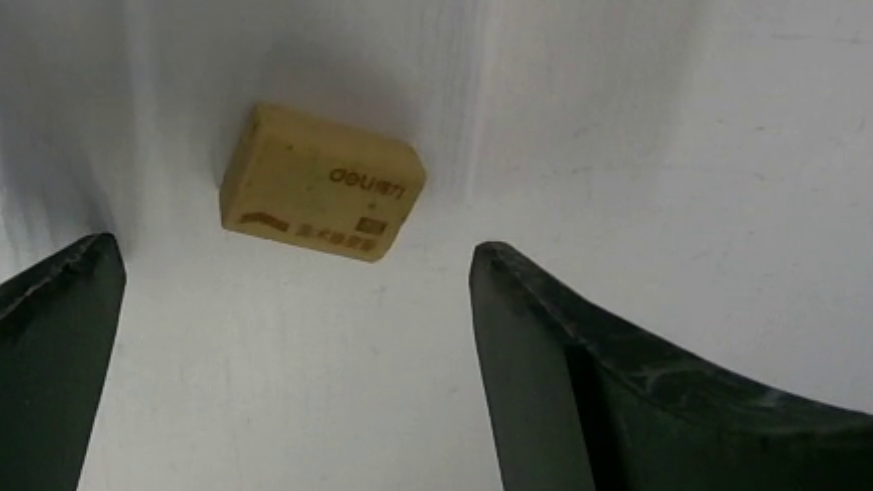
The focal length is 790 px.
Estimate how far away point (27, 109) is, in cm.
13.5
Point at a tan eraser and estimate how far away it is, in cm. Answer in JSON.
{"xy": [320, 182], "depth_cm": 14.2}
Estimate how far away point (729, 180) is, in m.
0.17
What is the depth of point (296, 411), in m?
0.18
